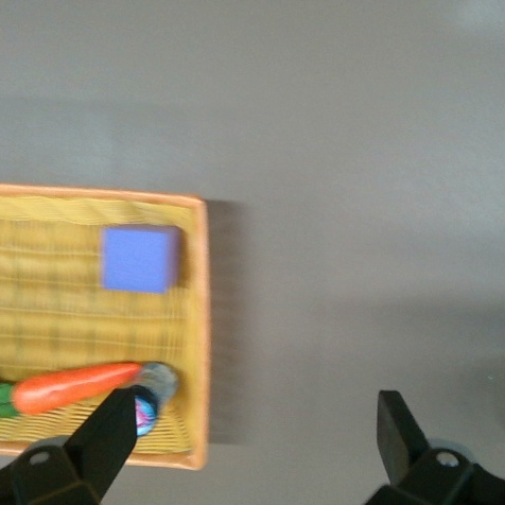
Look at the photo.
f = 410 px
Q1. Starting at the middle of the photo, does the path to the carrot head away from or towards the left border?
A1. Towards.

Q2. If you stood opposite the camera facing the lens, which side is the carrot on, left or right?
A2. Right.

